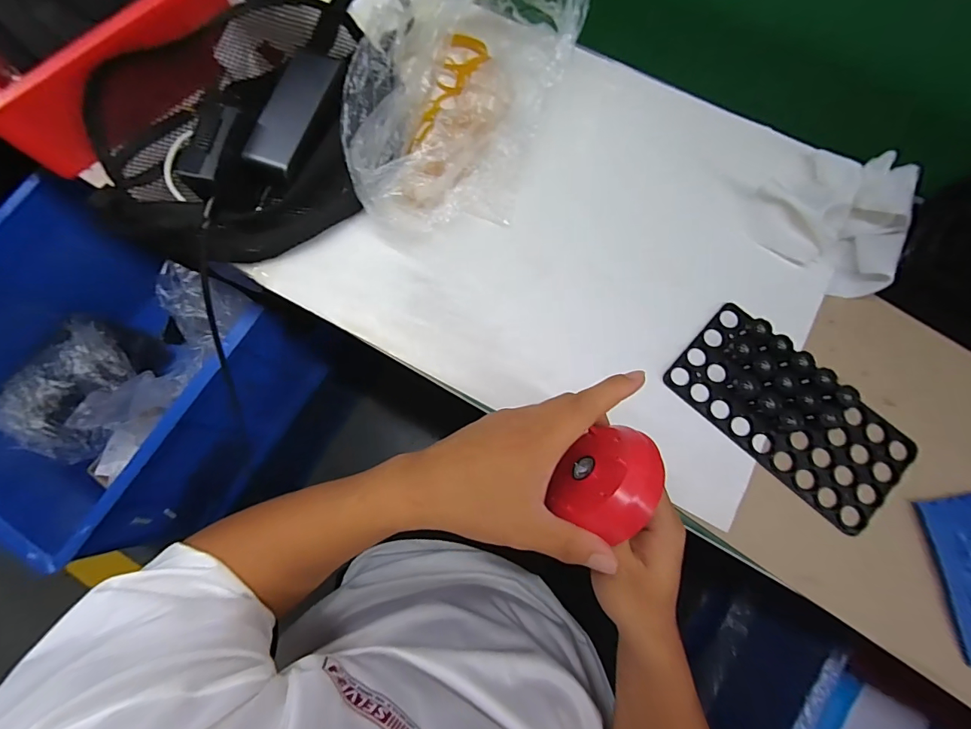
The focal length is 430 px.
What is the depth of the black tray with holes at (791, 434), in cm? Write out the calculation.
Edges: (695, 336), (888, 495)
True size ~ 20.6 cm
Size in pixels = sqrt((888 - 695)**2 + (495 - 336)**2) = 250 px
Distance from the camera = focal length * true size / size in pixels = 430 * 20.6 / 250 = 35.4 cm
